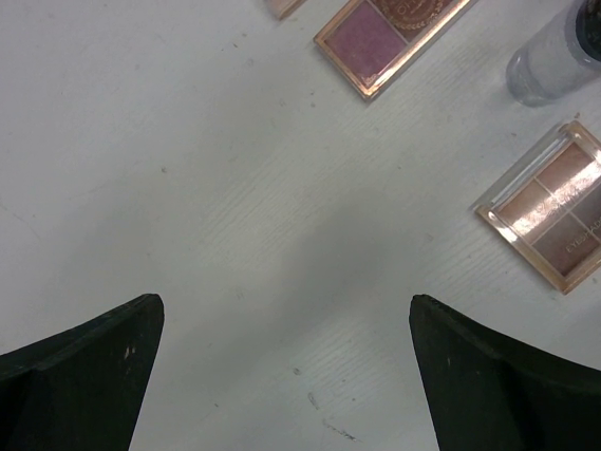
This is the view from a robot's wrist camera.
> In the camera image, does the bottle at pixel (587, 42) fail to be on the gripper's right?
no
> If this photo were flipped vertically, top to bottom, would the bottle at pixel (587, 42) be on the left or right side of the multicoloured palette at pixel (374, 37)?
right
